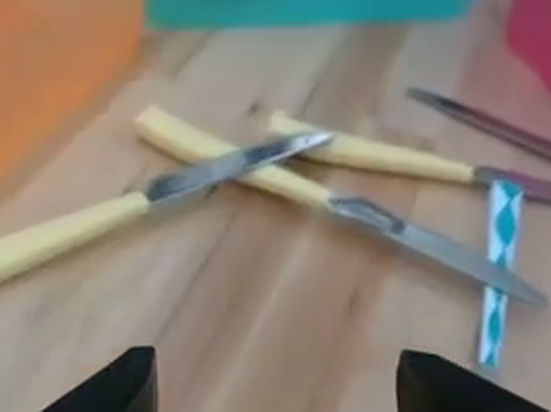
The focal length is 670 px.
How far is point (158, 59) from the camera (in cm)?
40.9
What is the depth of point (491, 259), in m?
0.311
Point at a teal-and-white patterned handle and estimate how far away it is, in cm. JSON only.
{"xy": [506, 193], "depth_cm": 33.7}
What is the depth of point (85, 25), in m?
0.385
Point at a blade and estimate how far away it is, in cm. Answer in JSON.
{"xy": [427, 243], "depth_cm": 30.9}
